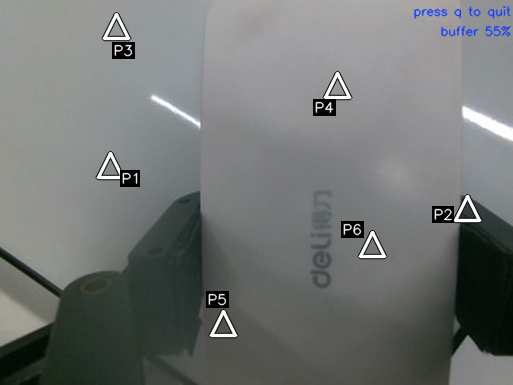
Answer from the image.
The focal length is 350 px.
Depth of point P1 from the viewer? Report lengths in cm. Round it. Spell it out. thirteen centimetres
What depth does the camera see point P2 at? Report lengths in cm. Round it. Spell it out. eight centimetres
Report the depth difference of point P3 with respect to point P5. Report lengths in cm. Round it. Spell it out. three centimetres
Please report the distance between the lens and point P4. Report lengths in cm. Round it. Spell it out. eight centimetres
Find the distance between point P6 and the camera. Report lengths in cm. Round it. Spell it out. eight centimetres
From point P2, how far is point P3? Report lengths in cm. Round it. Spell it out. twelve centimetres
